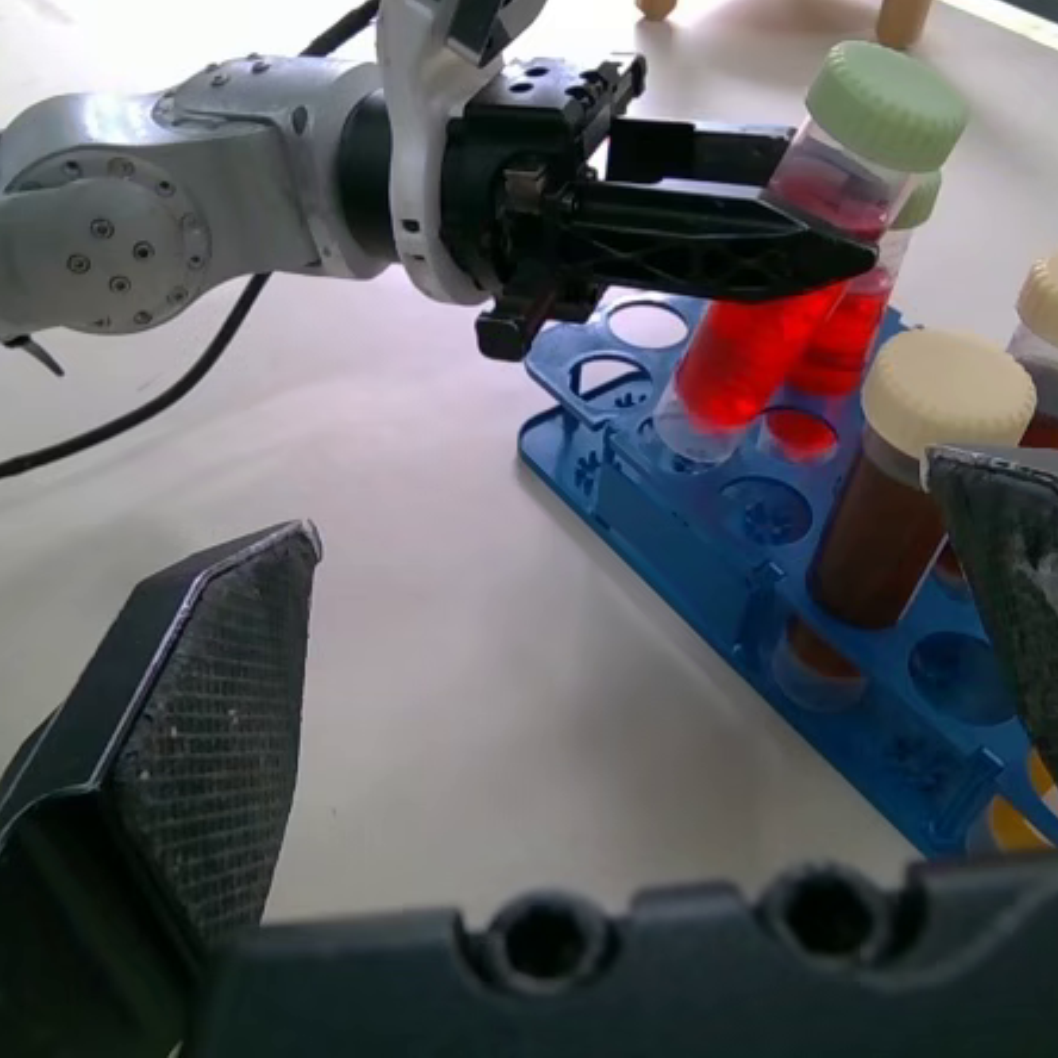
breadth of the green cap at 885,98 - 34 mm
the green cap at 885,98 distance from lens - 204 mm
